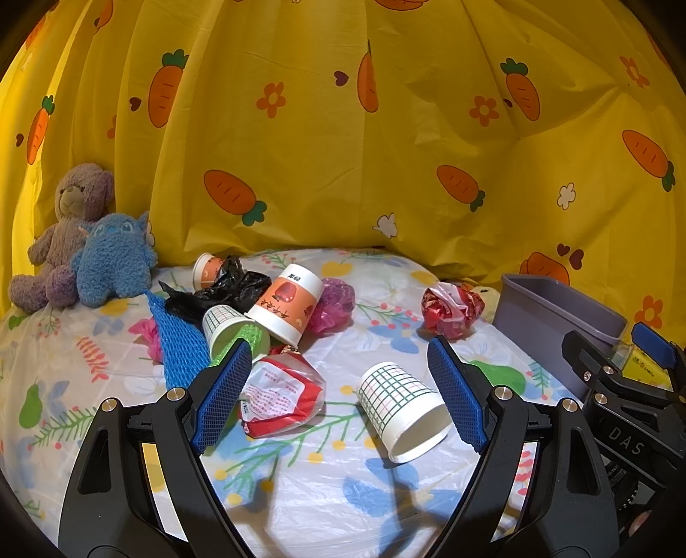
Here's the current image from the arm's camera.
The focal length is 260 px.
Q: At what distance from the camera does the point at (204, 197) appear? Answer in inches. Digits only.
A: 19.5
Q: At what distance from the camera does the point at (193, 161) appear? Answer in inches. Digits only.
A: 16.5
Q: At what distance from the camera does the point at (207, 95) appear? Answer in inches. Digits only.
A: 15.4
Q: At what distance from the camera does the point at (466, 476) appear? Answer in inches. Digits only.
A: 6.0
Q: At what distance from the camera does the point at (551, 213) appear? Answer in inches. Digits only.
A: 19.0
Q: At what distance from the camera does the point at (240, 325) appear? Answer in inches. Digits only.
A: 9.8
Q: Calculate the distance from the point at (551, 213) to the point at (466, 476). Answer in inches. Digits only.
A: 24.7
